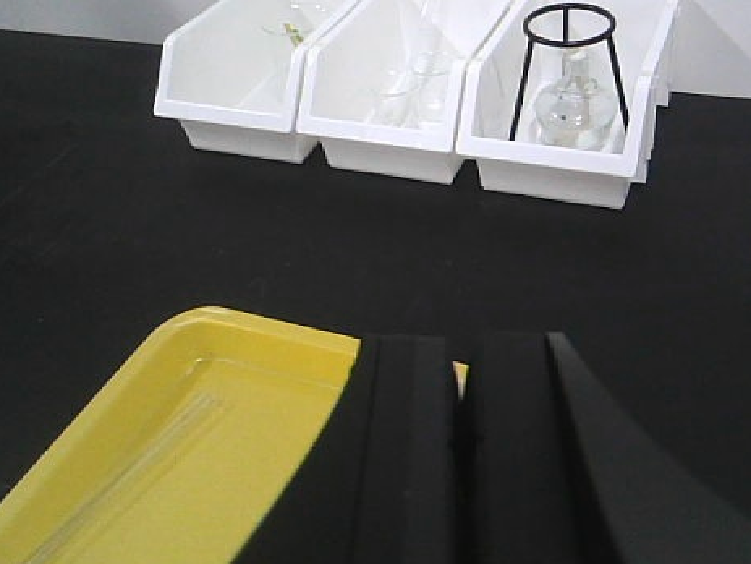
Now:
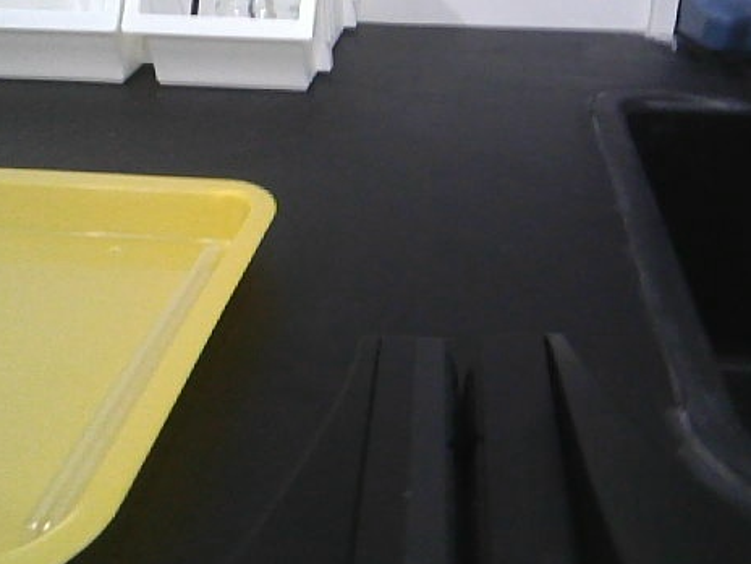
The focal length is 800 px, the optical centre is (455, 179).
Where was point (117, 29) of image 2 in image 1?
[452, 151]
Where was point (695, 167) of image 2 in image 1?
out of view
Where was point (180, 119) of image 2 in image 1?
[505, 244]
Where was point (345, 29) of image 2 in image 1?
[657, 108]
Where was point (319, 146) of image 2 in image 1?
[639, 303]
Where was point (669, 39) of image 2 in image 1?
out of view
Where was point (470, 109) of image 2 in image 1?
out of view
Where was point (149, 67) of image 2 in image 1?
[472, 165]
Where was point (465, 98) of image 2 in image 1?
out of view
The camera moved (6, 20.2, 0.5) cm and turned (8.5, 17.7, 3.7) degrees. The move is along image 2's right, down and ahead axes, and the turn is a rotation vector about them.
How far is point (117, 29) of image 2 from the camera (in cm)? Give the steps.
Match in image 1: (452, 151)
Lens distortion: small
Corrected for the turn = (452, 151) rotated by (-8.5, -17.7, -3.7) degrees = (197, 281)
Disparity in y = 281 − 29 = 252 px
Pixels from centre = 281 − 179 = 102 px
Depth = (focal length × move down − pixels from centre × move ahead) ÷ disparity = (800 × 20.2 − 102 × 0.5) ÷ 252 = (16160 − 51) ÷ 252 = 16109 ÷ 252 = 63.9 cm
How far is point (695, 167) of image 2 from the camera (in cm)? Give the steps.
Match in image 1: out of view, so can't triangulate
Depth by eye ≈ 68.0 cm
